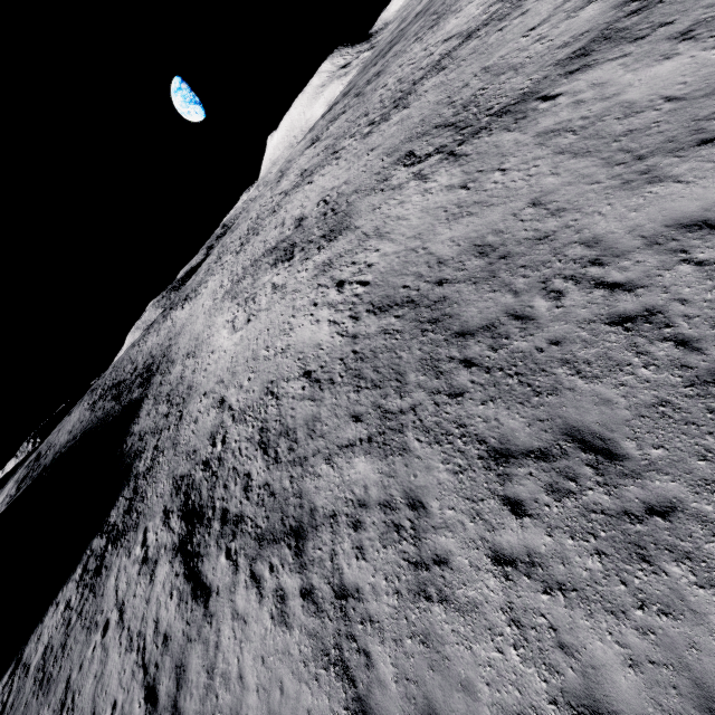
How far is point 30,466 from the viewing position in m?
62.1

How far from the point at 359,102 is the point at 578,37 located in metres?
40.3

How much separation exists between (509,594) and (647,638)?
1.99 meters

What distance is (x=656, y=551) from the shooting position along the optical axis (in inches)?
223

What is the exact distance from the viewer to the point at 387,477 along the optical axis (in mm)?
9859

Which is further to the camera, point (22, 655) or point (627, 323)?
point (22, 655)

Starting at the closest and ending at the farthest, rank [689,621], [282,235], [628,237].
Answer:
[689,621]
[628,237]
[282,235]

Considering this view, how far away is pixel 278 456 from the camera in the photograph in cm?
1388

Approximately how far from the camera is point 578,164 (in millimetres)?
11914

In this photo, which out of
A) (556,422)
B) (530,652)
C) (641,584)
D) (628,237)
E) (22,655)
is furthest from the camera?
(22,655)

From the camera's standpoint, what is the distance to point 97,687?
41.9 ft

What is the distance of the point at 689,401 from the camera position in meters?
6.49

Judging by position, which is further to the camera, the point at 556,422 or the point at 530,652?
the point at 556,422

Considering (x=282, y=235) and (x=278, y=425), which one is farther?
(x=282, y=235)

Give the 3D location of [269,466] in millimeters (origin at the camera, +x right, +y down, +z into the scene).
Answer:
(-3413, 4239, 13914)

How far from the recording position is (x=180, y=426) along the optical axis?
24.6m

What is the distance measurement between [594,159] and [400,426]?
1063cm

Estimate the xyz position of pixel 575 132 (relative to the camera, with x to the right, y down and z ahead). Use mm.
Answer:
(7890, -8132, 12914)

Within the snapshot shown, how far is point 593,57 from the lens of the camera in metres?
14.8

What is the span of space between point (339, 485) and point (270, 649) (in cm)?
433

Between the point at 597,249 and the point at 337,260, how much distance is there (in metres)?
13.9

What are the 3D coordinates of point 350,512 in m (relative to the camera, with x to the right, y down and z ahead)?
(-0.20, 4.35, 10.04)

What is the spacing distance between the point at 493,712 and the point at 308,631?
4.61 m
